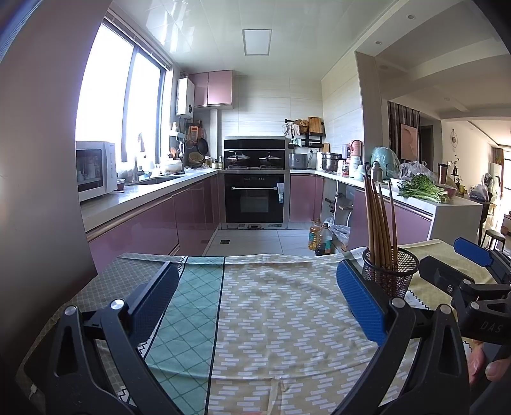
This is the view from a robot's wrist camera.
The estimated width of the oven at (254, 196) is 0.9 metres.
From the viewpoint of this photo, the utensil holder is 0.2 metres away.
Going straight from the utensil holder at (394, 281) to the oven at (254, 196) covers 2.3 metres.
